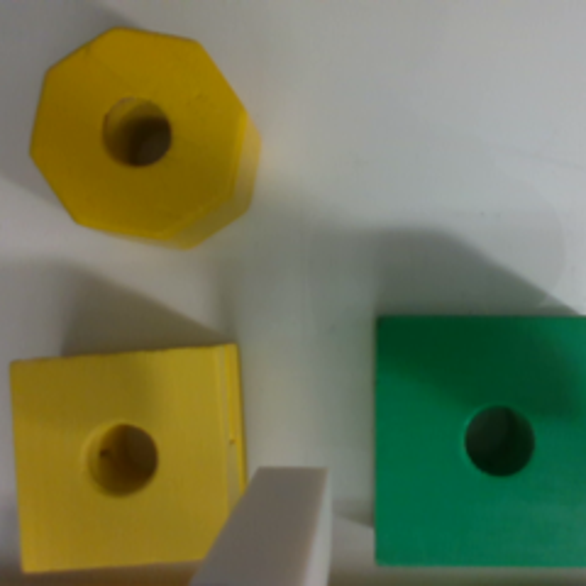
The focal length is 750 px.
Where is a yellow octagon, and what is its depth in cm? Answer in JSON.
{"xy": [145, 147], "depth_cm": 20.6}
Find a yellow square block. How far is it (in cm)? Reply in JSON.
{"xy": [130, 470], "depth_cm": 19.7}
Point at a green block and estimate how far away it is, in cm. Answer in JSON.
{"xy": [545, 430], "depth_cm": 3.9}
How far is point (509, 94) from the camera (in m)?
0.213
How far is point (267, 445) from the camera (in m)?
0.209
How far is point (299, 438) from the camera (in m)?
0.209
